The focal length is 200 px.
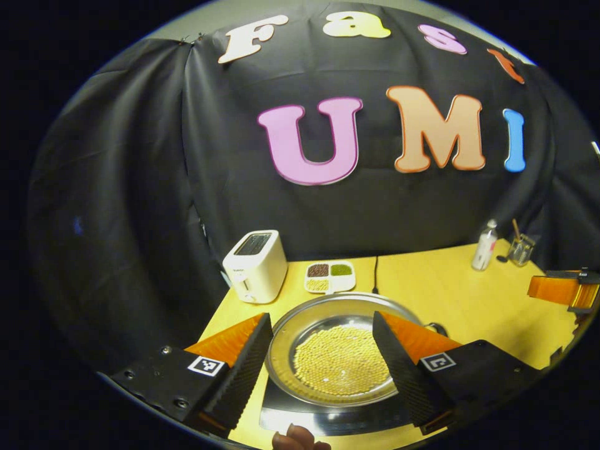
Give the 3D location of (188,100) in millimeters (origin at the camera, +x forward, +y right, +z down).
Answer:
(511, -427, -515)

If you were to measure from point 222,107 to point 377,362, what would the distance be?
2.839 feet

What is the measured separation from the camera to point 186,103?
0.514 metres

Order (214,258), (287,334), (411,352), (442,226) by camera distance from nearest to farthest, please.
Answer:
1. (411,352)
2. (287,334)
3. (442,226)
4. (214,258)

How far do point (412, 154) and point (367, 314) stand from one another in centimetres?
48.4

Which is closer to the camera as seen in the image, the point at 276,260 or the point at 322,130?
the point at 322,130

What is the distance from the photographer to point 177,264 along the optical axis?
1.940ft

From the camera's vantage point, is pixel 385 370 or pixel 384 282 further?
pixel 384 282

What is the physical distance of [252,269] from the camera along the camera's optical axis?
47.1 centimetres

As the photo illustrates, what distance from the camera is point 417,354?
0.065 m

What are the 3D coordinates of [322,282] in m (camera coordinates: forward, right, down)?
(0.569, 0.064, 0.193)

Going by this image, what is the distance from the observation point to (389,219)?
1.914 feet

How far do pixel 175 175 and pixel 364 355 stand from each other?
2.562ft

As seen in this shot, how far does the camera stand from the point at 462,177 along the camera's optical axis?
1.504 ft

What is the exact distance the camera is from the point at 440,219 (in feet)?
1.789

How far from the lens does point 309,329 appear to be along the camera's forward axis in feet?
1.174

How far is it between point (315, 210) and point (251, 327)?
52.9cm

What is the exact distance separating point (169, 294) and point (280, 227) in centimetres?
48.8

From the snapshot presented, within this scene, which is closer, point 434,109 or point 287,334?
point 287,334

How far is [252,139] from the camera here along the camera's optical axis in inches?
21.85

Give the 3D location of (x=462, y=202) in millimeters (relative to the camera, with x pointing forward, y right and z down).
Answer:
(501, 536, -88)

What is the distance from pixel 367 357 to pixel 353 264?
0.391m

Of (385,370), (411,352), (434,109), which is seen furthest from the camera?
(434,109)
